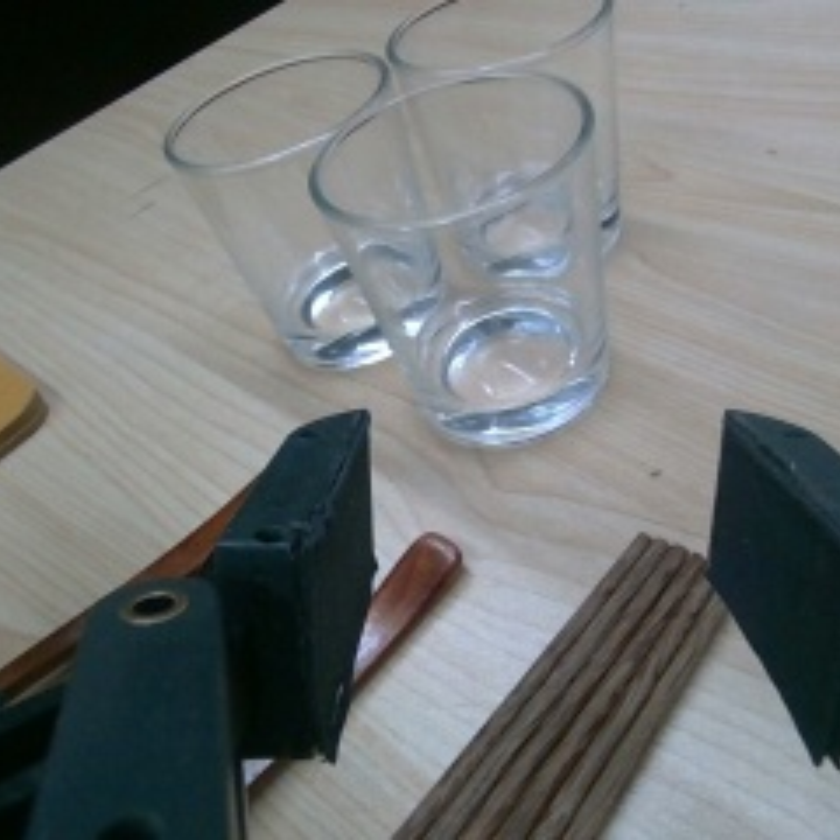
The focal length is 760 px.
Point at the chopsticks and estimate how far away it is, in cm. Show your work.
Position in the image: (582, 698)
Opposite edges: (525, 678), (636, 768)
Apparent span = sqrt((636 - 525)^2 + (768 - 678)^2) = 143 px
Real span: about 3.1 cm
Depth = focal length * real span / apparent span = 760 * 3.1 / 143 = 16.5 cm
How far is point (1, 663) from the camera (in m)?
0.22
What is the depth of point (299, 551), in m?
0.07
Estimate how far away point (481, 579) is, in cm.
20.2
